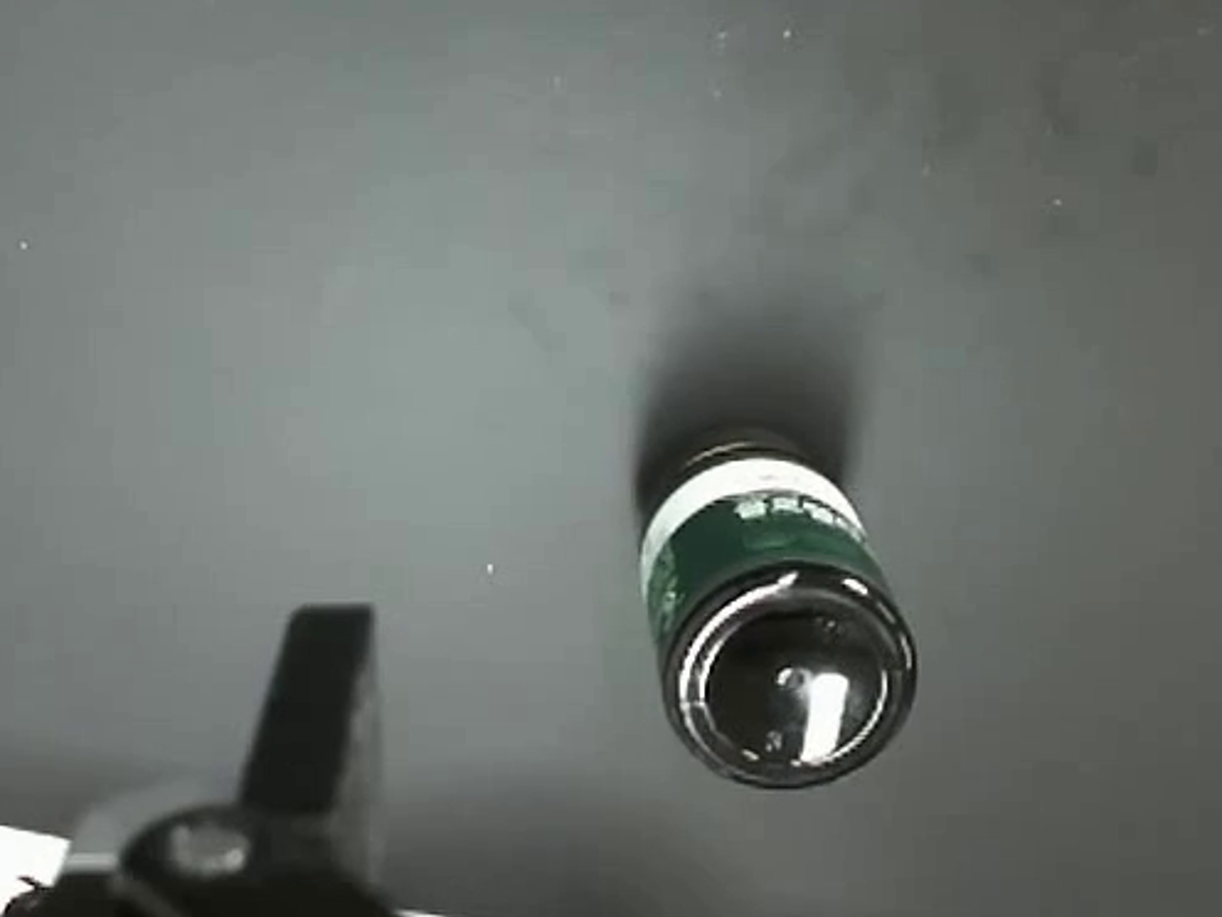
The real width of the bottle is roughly 5.7 cm.
